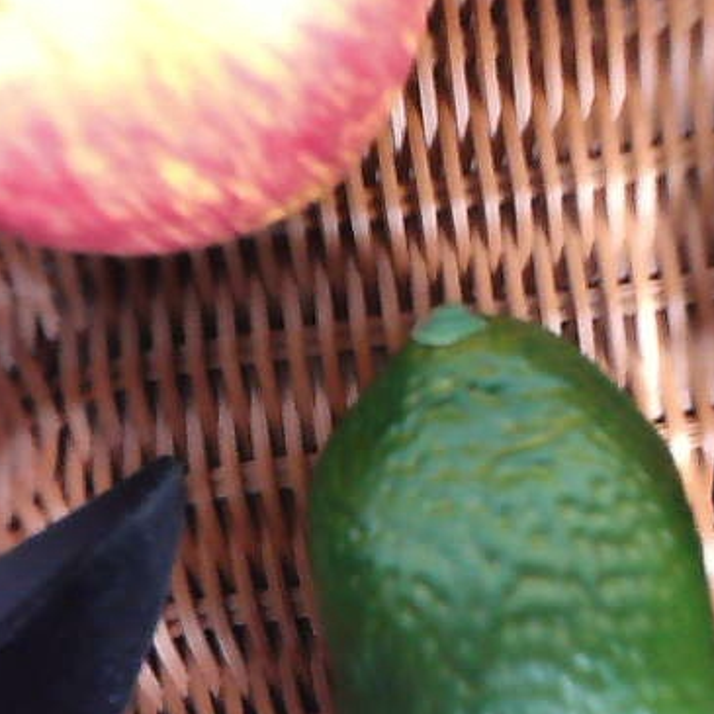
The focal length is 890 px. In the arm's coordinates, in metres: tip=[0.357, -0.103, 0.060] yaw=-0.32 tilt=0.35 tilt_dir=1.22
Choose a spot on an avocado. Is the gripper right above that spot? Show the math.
Avocado: at (507, 544)
Spot straight below the gripper: (460, 476)
Offset right in the image ≈ 0.005 m
Offset up in the image ≈ -0.002 m
Image right, in the arm's axes = (cos(yaw), sin(yaw)) = (cos(-0.32), sin(-0.32)) = (0.949, -0.315)
Image up, in the arm's axes = (-sin(yaw), cos(yaw)) = (0.315, 0.949)
Move = offset right * image right + offset up * image up = 0.005 * (0.949, -0.315) + (-0.002) * (0.315, 0.949) = (0.004, -0.003) m
Target = tip + move = (0.357, -0.103) + (0.004, -0.003) = (0.361, -0.106) m
Distance to move = sqrt(0.004^2 + (-0.003)^2) = 0.005 m
Lined up (within 0.02 m)? 0.005 < 0.02, so yes
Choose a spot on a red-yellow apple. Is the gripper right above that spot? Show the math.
Red-yellow apple: at (108, 10)
Spot straight below the gripper: (460, 476)
Offset right in the image ≈ -0.032 m
Offset up in the image ≈ 0.053 m
Image right, in the arm's axes = (cos(yaw), sin(yaw)) = (cos(-0.32), sin(-0.32)) = (0.949, -0.315)
Image up, in the arm's axes = (-sin(yaw), cos(yaw)) = (0.315, 0.949)
Move = offset right * image right + offset up * image up = -0.032 * (0.949, -0.315) + 0.053 * (0.315, 0.949) = (-0.014, 0.060) m
Target = tip + move = (0.357, -0.103) + (-0.014, 0.060) = (0.343, -0.043) m
Distance to move = sqrt((-0.014)^2 + 0.060^2) = 0.062 m
Lined up (within 0.02 m)? 0.062 >= 0.02, so no
